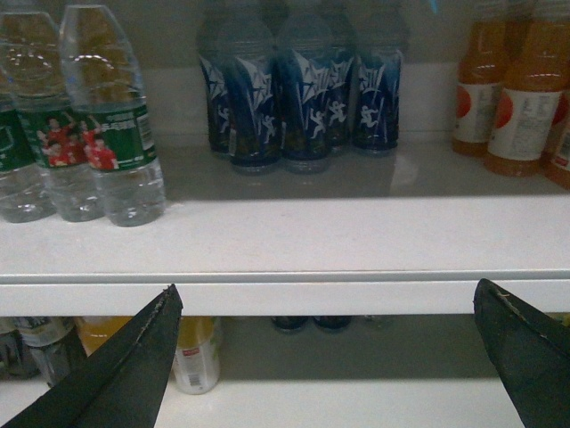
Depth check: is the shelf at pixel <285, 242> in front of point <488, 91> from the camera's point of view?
yes
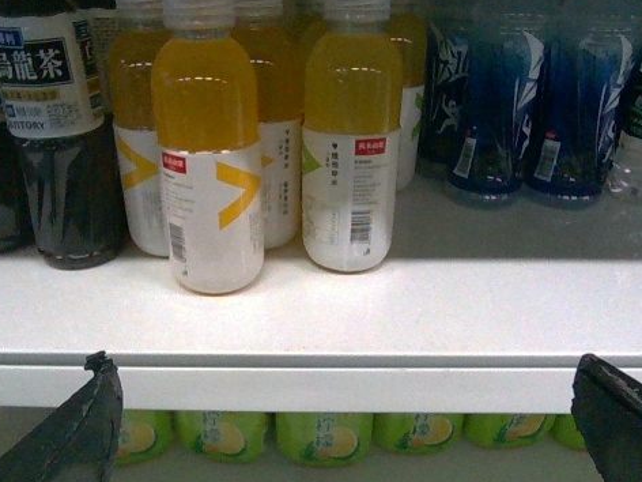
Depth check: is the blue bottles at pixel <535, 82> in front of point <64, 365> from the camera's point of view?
no
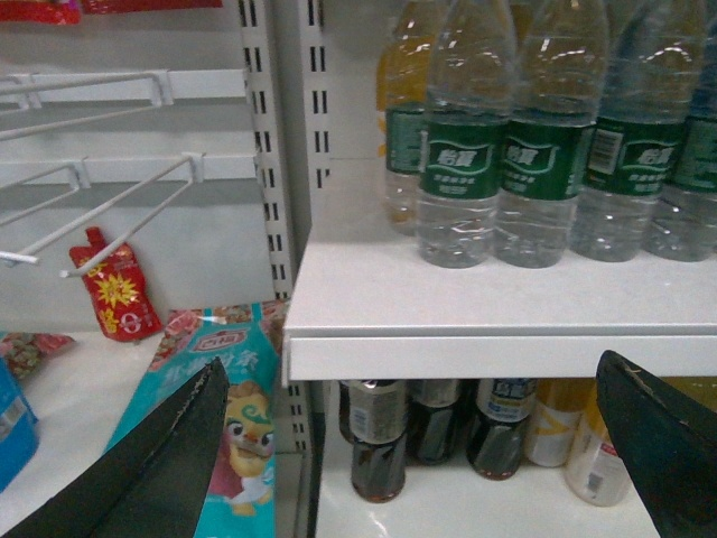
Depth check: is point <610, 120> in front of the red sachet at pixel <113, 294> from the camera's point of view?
yes
